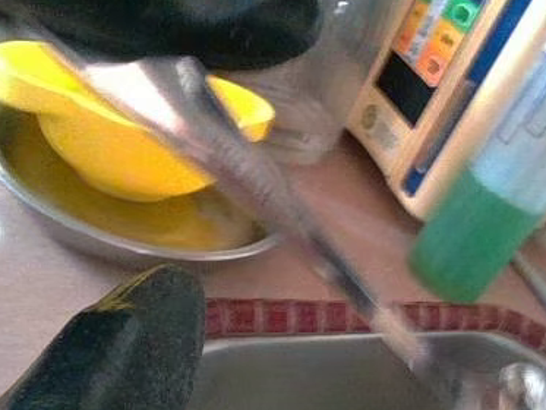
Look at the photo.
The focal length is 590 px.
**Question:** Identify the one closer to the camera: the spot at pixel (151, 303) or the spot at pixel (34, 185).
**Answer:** The spot at pixel (151, 303)

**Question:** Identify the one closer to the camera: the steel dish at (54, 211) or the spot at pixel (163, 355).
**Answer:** The spot at pixel (163, 355)

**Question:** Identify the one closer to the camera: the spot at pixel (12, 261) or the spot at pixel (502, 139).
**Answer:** The spot at pixel (12, 261)

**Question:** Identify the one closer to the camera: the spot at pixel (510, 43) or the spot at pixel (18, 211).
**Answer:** The spot at pixel (18, 211)

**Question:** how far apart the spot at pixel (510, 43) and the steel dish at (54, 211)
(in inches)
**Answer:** Approximately 10.7 inches

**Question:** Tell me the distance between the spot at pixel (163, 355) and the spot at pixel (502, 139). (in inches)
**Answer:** Approximately 12.0 inches

